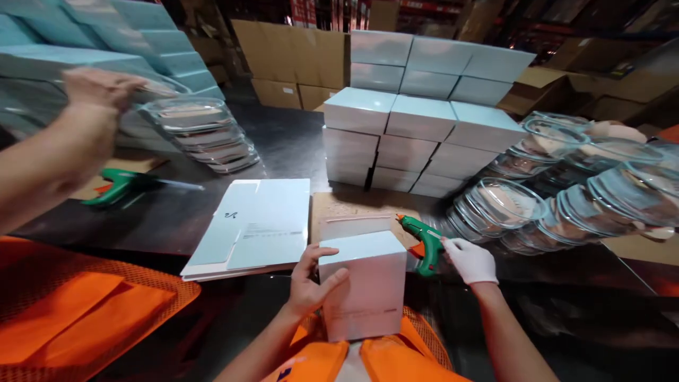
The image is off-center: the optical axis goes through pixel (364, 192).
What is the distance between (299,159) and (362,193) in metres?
0.282

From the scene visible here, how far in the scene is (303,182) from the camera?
1.453 feet

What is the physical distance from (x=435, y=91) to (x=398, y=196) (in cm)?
37.4

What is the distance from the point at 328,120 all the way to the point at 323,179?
0.258m

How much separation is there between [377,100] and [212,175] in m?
0.638

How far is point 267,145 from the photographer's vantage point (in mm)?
644

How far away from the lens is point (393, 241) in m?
0.313

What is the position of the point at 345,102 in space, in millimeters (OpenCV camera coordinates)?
(-36, -223, 315)

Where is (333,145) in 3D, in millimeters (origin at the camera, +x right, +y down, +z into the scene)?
(-73, -149, 397)

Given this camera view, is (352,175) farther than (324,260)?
Yes

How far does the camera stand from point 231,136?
44.7 centimetres

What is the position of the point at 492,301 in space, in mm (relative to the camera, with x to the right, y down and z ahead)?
(201, 227, 264)

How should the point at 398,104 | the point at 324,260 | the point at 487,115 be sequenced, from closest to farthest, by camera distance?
1. the point at 324,260
2. the point at 398,104
3. the point at 487,115

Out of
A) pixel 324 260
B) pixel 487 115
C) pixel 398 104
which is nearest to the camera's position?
pixel 324 260

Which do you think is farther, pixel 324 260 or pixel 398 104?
pixel 398 104

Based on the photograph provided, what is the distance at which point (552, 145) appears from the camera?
1.105ft

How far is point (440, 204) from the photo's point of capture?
1.686ft

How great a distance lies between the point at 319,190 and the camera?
20.14 inches

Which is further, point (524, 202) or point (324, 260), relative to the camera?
point (524, 202)

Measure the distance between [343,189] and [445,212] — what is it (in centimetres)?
32.8

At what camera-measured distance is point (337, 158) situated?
17.21 inches

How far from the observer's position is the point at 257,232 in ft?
1.096

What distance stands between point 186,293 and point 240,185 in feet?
1.301
